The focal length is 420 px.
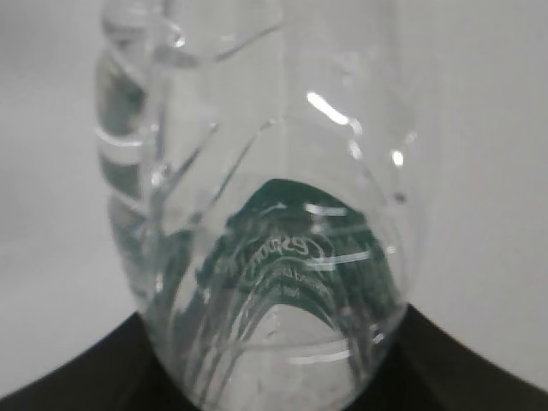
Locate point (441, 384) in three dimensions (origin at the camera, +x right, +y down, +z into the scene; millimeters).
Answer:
(25, 30, 64)

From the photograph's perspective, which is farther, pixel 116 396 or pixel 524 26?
pixel 524 26

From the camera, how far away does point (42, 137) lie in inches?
8.93

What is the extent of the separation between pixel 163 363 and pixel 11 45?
0.188 meters

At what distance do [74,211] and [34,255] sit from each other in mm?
35

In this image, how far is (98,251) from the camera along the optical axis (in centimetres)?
28.8

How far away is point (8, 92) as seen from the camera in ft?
0.669

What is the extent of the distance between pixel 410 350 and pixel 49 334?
0.252m

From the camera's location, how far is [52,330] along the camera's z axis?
0.858 feet

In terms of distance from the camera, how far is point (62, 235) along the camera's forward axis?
0.254m

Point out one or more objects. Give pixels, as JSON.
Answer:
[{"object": "bottle", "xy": [266, 258]}]

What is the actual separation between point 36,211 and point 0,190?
0.026 m

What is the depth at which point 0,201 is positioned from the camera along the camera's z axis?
21.1 cm

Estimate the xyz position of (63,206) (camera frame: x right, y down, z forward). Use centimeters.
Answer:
(-12.6, 1.0, 25.1)

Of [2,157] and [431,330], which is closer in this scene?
[431,330]

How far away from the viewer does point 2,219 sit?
0.213 m

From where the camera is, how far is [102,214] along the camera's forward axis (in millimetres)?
283

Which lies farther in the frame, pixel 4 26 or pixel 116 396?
pixel 4 26
